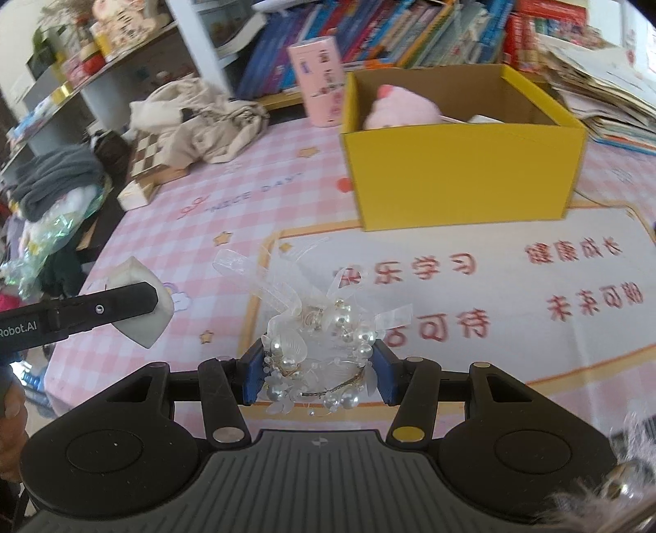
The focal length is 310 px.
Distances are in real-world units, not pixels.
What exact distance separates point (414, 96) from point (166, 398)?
1.048ft

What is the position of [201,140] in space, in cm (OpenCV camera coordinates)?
(-22.1, -25.4, 51.5)

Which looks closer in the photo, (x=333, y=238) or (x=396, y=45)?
(x=333, y=238)

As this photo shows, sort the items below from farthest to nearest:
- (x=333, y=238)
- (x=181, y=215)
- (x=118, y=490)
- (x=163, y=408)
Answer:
(x=181, y=215) → (x=333, y=238) → (x=163, y=408) → (x=118, y=490)

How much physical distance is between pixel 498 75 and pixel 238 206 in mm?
432

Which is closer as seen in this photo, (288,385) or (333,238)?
(288,385)

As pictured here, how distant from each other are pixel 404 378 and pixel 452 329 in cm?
16.2

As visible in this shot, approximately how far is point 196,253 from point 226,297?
0.101 metres

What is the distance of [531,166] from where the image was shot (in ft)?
0.728

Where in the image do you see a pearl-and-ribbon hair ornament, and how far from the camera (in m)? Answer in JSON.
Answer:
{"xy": [318, 349], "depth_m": 0.133}

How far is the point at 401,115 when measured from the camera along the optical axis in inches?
9.67

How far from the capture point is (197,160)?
0.574 m

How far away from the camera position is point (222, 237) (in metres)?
0.386

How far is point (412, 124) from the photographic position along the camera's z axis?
9.51 inches

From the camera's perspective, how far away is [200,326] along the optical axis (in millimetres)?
303

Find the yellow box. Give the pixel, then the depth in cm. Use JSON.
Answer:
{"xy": [459, 172], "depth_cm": 24.5}

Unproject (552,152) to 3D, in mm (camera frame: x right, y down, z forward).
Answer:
(215, -111, 204)

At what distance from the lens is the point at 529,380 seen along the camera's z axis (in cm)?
18.6

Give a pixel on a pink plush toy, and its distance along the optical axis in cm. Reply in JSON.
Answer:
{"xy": [396, 109], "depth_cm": 25.0}

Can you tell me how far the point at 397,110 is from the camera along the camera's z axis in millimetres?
249
